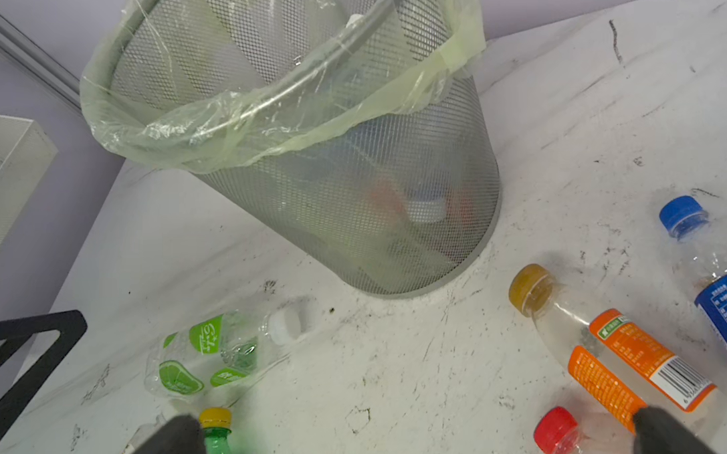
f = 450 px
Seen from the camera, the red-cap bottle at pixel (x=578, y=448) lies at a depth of 31 cm.
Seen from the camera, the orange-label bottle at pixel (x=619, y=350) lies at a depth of 30 cm.
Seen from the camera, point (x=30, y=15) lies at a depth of 71 cm.
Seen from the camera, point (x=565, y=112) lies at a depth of 47 cm.
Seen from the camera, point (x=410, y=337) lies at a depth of 44 cm.
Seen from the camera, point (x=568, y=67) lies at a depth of 50 cm.
